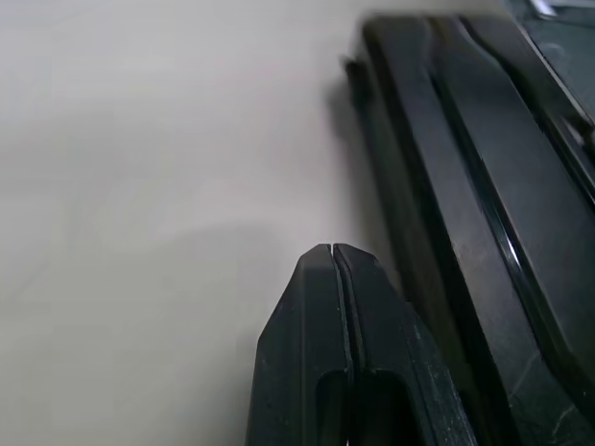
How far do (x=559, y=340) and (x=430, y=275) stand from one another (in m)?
0.032

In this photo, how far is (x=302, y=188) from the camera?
146 mm

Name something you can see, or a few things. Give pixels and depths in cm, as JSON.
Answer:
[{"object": "case", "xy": [490, 197], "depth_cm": 10.9}]

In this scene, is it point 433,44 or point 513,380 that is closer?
point 513,380

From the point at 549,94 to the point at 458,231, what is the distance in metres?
0.082

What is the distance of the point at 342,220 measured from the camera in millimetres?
140

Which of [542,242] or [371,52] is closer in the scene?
[542,242]

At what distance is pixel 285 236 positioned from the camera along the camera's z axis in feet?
0.436

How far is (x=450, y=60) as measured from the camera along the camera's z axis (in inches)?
5.88

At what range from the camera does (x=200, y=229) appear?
0.132m

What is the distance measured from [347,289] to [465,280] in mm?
39

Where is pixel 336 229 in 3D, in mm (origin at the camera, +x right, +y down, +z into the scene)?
(14, 2, 137)

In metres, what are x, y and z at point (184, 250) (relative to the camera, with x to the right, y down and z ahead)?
(-0.038, 0.009, 0.127)

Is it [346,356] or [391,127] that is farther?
[391,127]

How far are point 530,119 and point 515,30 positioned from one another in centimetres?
6.4

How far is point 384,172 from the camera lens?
0.140 metres

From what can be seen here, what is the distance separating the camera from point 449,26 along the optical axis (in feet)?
0.537

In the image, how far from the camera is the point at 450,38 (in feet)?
0.520
